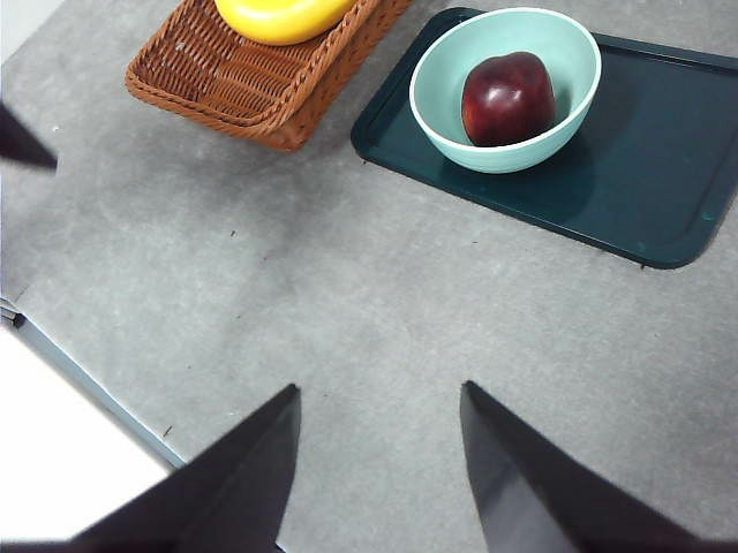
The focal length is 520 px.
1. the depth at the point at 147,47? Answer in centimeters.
46.3 centimeters.
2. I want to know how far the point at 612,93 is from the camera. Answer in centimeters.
I'd say 37.2 centimeters.
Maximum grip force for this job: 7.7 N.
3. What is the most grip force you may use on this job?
The maximum grip force for this job is 7.7 N.
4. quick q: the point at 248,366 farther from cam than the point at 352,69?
No
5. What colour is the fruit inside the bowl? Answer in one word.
Red
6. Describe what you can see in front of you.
On a grey surface, a pale green bowl holding a dark red apple sits on a dark tray, and a brown woven basket with something yellow in it is nearby, with your gripper fingers at the bottom of the view.
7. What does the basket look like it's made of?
Woven brown wicker
